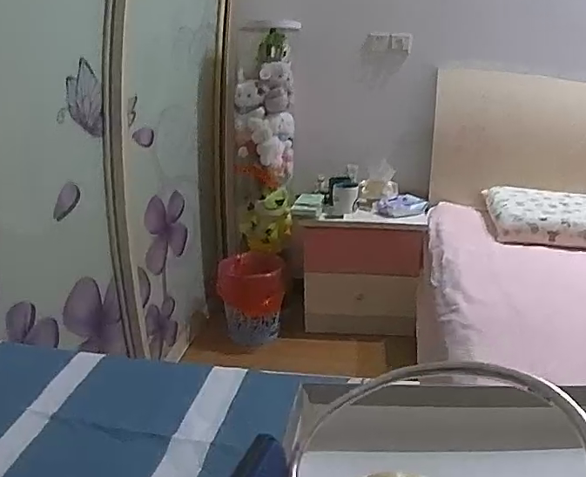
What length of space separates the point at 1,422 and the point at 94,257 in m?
1.131

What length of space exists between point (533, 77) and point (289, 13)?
3.398 ft

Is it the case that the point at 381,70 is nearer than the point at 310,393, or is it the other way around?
the point at 310,393

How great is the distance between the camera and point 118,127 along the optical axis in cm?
143.8

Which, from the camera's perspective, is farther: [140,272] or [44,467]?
[140,272]

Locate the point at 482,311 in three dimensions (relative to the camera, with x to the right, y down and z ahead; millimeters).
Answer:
(449, 172, 1206)

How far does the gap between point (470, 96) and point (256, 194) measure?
36.93 inches

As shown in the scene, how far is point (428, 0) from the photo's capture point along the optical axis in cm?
200.0

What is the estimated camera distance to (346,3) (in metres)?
2.069

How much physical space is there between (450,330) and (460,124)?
1.131 m

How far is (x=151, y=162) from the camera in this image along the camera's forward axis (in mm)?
1690

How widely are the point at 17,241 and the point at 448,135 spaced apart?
1618 millimetres

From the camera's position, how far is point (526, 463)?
0.905 ft

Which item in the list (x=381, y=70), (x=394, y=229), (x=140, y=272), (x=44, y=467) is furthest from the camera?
(x=381, y=70)

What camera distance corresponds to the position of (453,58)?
2037mm

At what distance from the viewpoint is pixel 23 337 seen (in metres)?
1.103

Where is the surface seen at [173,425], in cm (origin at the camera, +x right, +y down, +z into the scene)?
(-8.5, 12.1, 34.0)

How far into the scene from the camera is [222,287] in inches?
78.33

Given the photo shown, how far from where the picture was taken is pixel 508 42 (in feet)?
6.461

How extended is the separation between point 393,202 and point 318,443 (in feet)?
5.873

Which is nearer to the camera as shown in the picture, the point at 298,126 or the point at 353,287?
the point at 353,287

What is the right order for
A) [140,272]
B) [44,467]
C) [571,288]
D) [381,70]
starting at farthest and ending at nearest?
[381,70] → [140,272] → [571,288] → [44,467]

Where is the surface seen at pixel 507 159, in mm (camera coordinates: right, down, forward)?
(844, -335, 2020)
